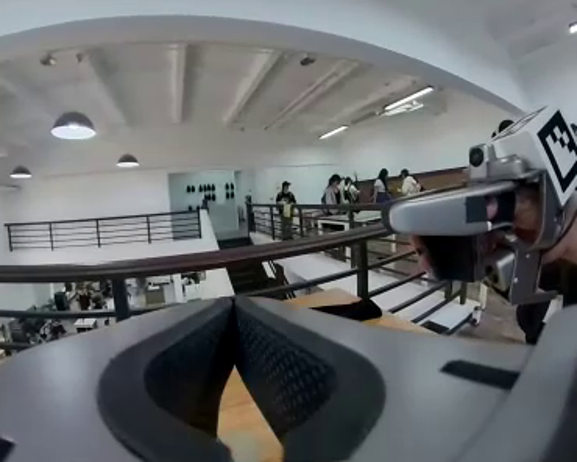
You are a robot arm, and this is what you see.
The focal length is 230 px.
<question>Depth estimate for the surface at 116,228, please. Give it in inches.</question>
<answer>204.7 in</answer>
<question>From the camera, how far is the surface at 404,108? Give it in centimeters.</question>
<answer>441.9 cm</answer>
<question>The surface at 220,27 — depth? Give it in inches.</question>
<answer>33.6 in</answer>
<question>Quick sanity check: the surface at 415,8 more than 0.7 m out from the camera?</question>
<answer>Yes</answer>
